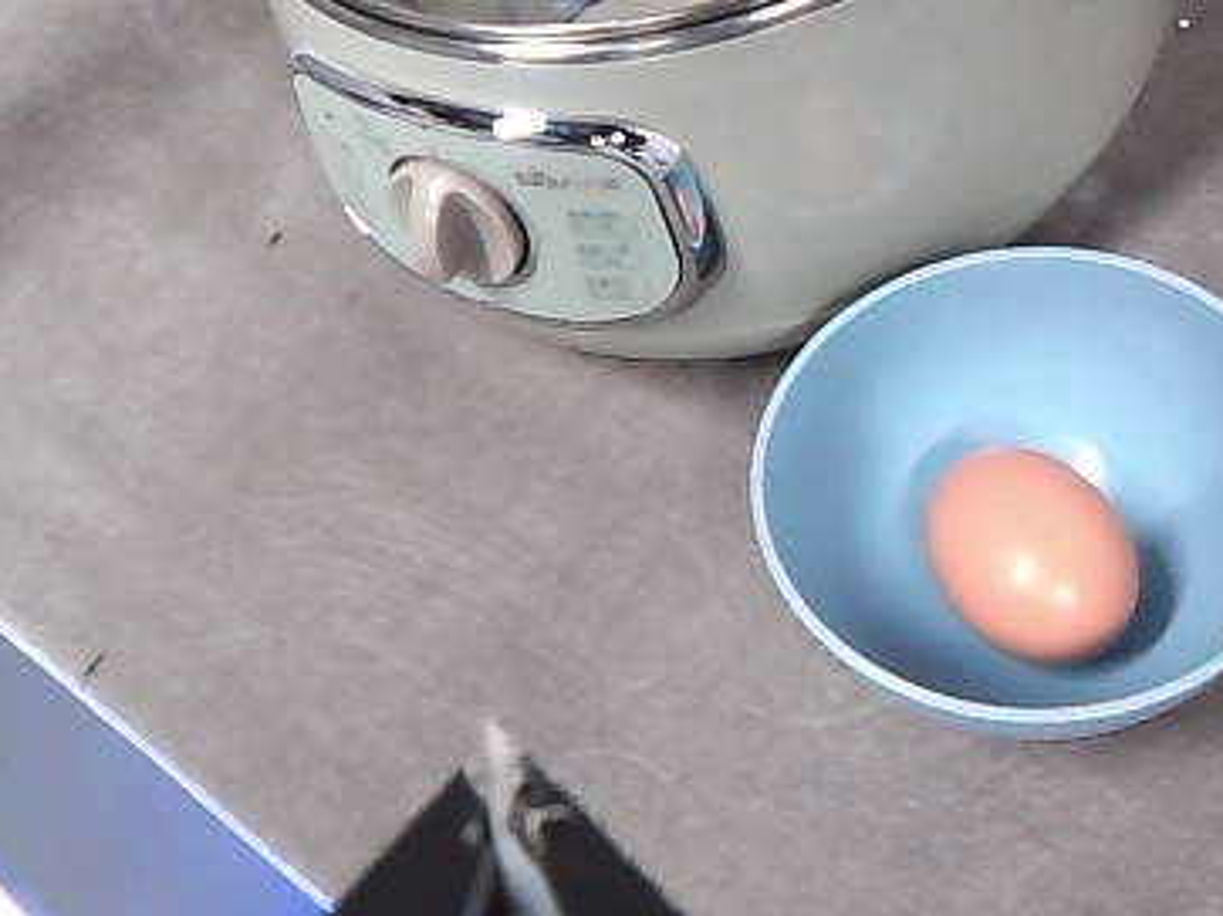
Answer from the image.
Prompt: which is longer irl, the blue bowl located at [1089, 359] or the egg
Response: the blue bowl

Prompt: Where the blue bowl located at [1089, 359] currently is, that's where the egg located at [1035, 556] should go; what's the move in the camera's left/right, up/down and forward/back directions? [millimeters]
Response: 21 millimetres right, 47 millimetres up, 24 millimetres forward

